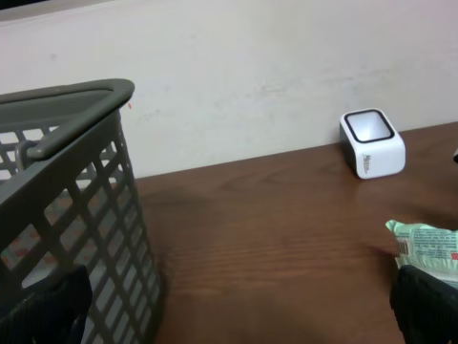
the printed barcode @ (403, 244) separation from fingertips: 10.3 inches
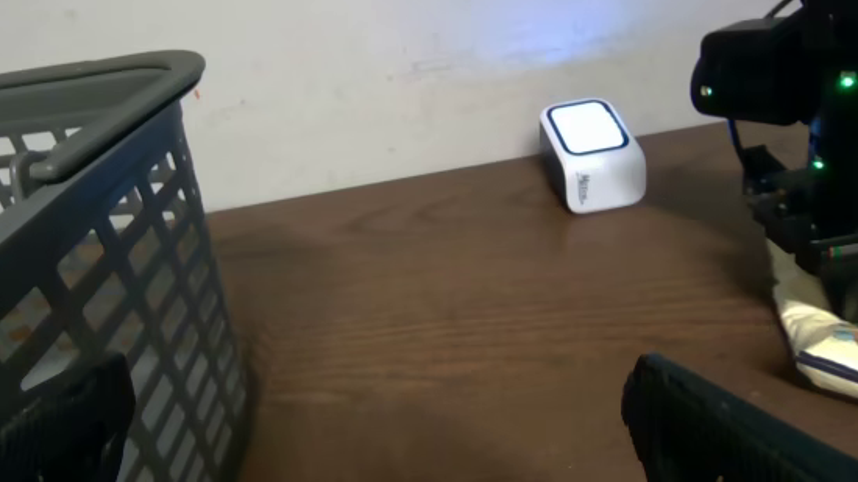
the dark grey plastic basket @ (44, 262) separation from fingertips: 5.7 inches
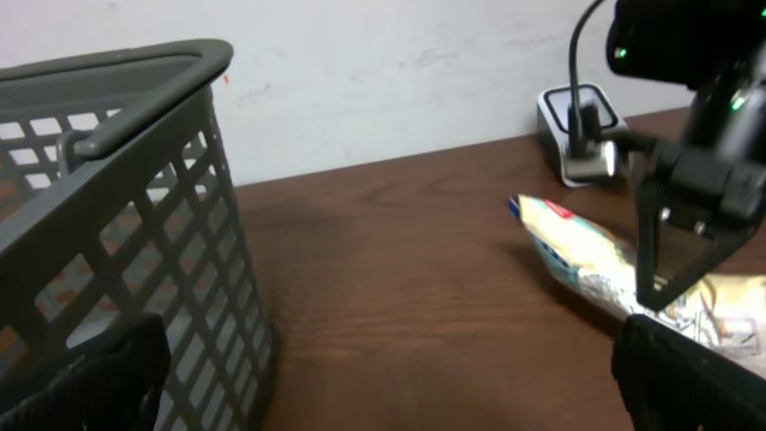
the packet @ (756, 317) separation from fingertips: 11.1 inches
